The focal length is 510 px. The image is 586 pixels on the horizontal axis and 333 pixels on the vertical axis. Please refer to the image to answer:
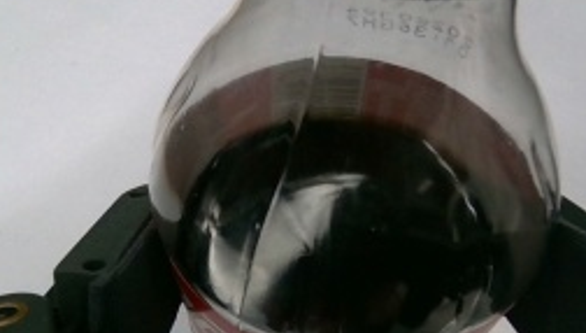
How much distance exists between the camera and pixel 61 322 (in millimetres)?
72

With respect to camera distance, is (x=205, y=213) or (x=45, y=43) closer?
(x=205, y=213)

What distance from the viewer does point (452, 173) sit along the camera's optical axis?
0.070 m

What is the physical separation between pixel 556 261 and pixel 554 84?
280 mm

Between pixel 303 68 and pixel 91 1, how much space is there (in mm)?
341

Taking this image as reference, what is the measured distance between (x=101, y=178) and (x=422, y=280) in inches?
8.84

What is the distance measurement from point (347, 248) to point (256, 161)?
1.7 centimetres

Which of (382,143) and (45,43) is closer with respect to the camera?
(382,143)

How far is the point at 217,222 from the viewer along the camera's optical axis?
72 millimetres

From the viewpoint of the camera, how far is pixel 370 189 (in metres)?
0.068

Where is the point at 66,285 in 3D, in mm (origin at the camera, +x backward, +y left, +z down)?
(-72, 33, 17)

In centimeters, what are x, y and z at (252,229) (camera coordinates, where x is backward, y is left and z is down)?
(-7.0, 0.6, 0.9)

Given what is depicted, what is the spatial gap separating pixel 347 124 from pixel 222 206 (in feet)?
0.069

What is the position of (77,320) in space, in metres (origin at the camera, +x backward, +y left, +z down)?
(-0.072, 0.031, 0.022)

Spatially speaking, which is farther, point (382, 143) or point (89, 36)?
point (89, 36)

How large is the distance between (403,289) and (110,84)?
27.6 cm

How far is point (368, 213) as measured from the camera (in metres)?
0.068

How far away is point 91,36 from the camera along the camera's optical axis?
337 mm

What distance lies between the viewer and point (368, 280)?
0.068 metres

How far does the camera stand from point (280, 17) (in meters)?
0.067

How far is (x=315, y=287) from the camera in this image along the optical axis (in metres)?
0.068
